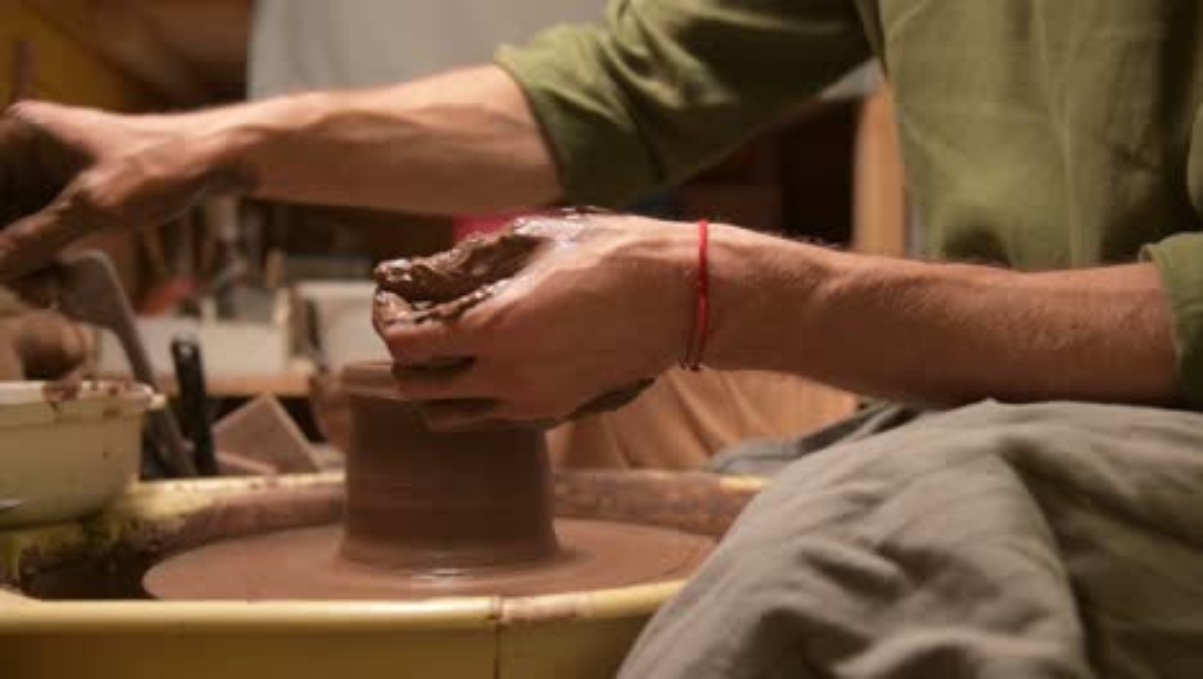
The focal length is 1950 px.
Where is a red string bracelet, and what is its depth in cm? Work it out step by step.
Location: (700, 302)
Opposite edges: (695, 371), (705, 219)
Size in the image = sqrt((705 - 695)**2 + (371 - 219)**2) = 152 px
Real size ~ 6.3 cm
Distance from the camera = focal length * real size / size in the image = 1950 * 6.3 / 152 = 80.8 cm
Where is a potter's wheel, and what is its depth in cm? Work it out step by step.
Location: (433, 523)
Opposite edges: (145, 579), (710, 538)
Size in the image = sqrt((710 - 145)**2 + (579 - 538)**2) = 566 px
Real size ~ 27.8 cm
Distance from the camera = focal length * real size / size in the image = 1950 * 27.8 / 566 = 95.8 cm
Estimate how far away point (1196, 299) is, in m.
0.770
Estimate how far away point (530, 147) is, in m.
1.223
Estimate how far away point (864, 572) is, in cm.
68.7
